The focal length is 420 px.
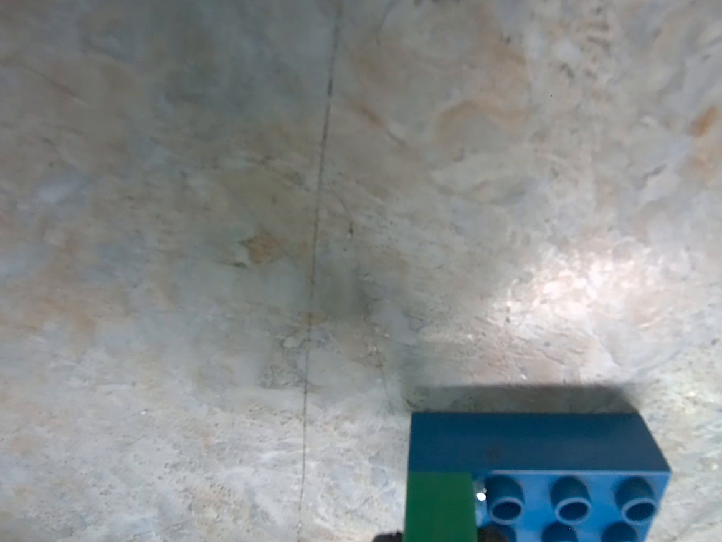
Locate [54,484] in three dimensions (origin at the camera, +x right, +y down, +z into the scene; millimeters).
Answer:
(-93, 63, 144)

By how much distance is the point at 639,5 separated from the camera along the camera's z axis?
0.07m

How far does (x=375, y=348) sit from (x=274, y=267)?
0.03 meters

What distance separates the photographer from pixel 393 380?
10.8cm

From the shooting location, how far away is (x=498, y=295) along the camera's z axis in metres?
0.09

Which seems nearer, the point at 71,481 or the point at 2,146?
the point at 2,146

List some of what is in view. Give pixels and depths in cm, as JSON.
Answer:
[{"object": "dark green brick", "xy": [438, 516], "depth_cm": 8.1}, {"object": "blue brick", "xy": [558, 484], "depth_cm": 8.9}]

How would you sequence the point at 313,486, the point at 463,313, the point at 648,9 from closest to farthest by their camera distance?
1. the point at 648,9
2. the point at 463,313
3. the point at 313,486

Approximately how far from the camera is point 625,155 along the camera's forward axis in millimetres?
76

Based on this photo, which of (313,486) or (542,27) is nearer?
(542,27)

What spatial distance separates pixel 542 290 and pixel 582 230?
0.01m

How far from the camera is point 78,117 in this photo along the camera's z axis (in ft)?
0.31

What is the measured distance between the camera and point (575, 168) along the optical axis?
79 mm

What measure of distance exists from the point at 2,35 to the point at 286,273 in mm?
60

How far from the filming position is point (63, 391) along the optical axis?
0.413 ft

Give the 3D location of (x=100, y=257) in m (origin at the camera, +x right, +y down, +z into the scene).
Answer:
(-0.056, -0.002, 0.106)

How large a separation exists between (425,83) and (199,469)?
0.390ft

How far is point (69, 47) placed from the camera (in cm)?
8.8
